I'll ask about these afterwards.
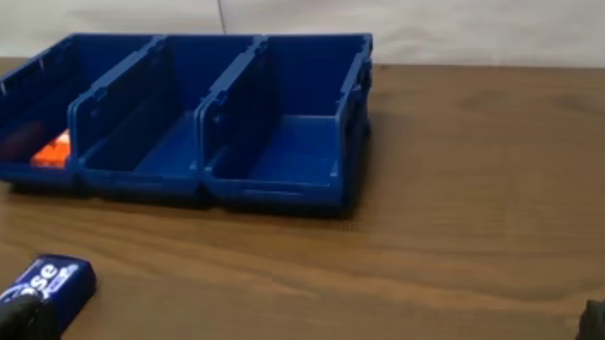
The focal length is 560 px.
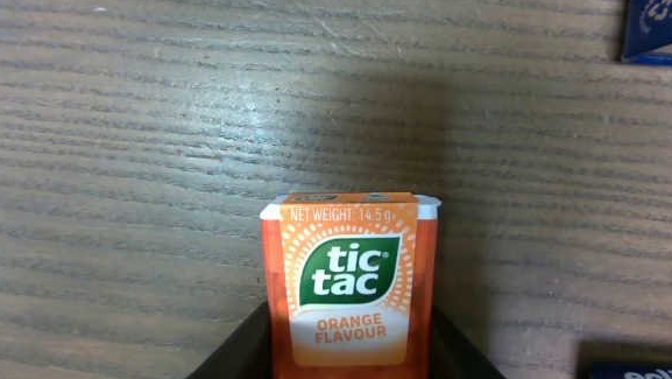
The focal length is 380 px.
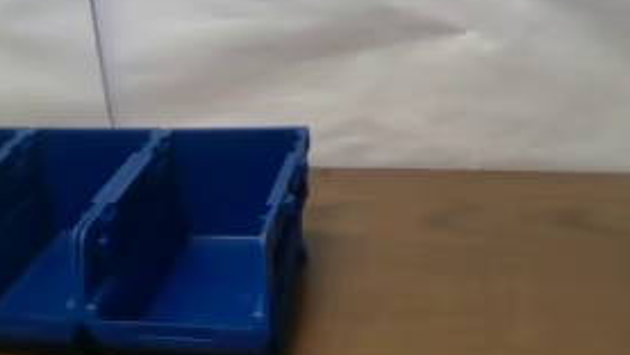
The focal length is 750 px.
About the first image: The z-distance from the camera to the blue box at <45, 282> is 13 in.
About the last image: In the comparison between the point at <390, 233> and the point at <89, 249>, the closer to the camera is the point at <89, 249>.
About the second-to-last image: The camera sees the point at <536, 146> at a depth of 4 in.
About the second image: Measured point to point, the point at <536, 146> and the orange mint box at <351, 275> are 2 in apart.
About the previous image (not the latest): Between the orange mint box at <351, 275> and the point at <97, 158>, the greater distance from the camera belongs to the point at <97, 158>.
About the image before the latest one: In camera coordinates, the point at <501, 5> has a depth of 3 in.
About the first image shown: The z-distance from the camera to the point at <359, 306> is 13 in.
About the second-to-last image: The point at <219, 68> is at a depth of 4 in.
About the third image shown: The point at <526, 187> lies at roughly 23 in from the camera.
